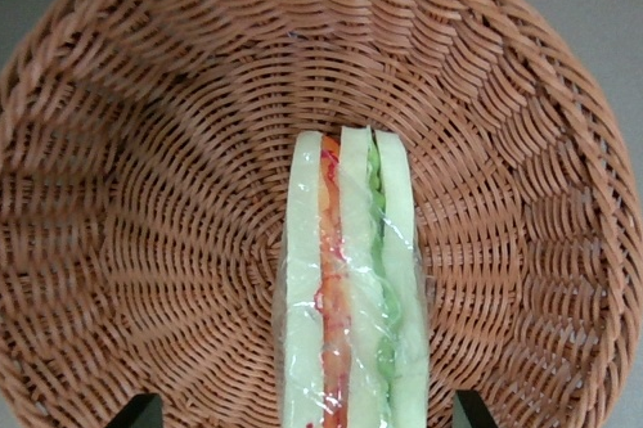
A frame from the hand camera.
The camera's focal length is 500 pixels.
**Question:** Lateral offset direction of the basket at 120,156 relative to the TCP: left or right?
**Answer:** Left

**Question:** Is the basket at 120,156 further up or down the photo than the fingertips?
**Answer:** Up

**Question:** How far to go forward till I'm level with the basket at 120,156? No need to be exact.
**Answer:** 4 in

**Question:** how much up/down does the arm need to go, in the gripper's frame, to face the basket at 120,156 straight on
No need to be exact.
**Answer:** Up by 3 in

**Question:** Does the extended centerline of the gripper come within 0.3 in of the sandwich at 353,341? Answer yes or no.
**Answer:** No

